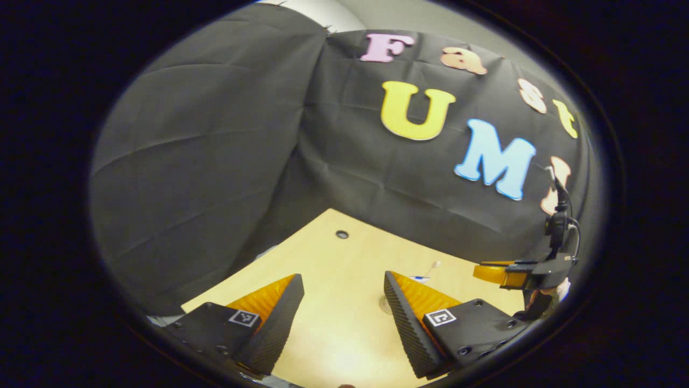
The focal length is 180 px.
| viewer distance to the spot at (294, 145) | 100.1cm |
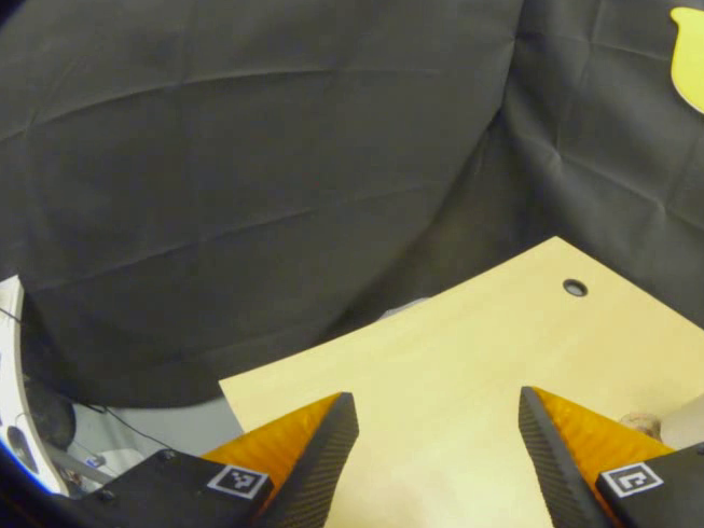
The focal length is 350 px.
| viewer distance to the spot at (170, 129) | 57.4cm |
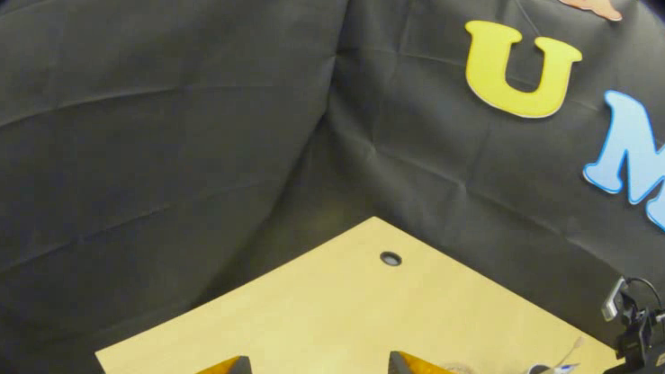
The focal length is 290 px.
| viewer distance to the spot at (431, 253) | 77.8cm |
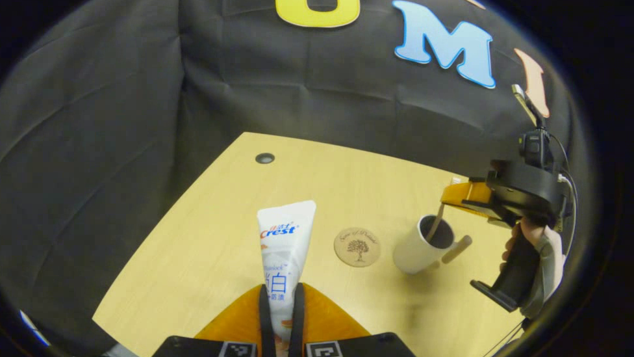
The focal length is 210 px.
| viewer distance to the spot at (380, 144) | 79.5cm |
